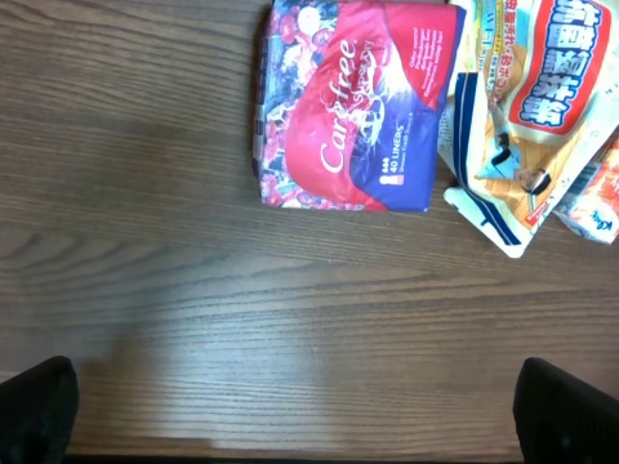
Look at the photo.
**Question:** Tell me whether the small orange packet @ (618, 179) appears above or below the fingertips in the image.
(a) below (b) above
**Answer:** b

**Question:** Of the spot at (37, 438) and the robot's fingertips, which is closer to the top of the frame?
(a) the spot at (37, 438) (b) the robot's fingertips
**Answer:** b

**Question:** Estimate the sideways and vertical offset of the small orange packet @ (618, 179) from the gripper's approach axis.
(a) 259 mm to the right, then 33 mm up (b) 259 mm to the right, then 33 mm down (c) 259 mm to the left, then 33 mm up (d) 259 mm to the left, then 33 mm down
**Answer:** b

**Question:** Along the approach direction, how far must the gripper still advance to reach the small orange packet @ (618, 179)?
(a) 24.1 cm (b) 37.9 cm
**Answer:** a

